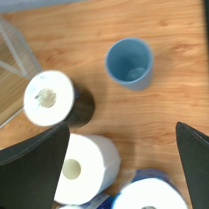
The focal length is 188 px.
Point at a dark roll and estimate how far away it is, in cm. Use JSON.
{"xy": [50, 97], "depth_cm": 32.2}
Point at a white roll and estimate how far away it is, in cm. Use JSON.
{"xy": [87, 174], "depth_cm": 28.8}
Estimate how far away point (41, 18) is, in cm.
49.3
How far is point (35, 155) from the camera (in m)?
0.092
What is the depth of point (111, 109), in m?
0.404
